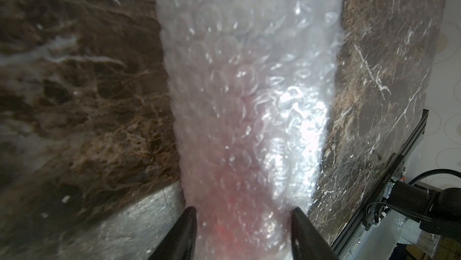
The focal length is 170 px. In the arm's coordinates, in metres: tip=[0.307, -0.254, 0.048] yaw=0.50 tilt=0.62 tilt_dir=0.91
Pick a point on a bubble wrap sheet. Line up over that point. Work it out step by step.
Bubble wrap sheet: pixel (256, 13)
Where the gripper would land: (241, 216)
Offset right in the image ≈ -0.002 m
Offset up in the image ≈ 0.091 m
Image right, in the arm's axes = (cos(yaw), sin(yaw)) = (cos(0.50), sin(0.50)) = (0.878, 0.479)
Image up, in the arm's axes = (-sin(yaw), cos(yaw)) = (-0.479, 0.878)
Move = offset right · image right + offset up · image up = -0.002 · (0.878, 0.479) + 0.091 · (-0.479, 0.878) = (-0.045, 0.079) m
Goal = tip + move = (0.307, -0.254) + (-0.045, 0.079) = (0.262, -0.175) m
Distance to move = √((-0.045)² + 0.079²) = 0.091 m
Lined up before moving (within 0.02 m)? 0.091 ≥ 0.02, so no
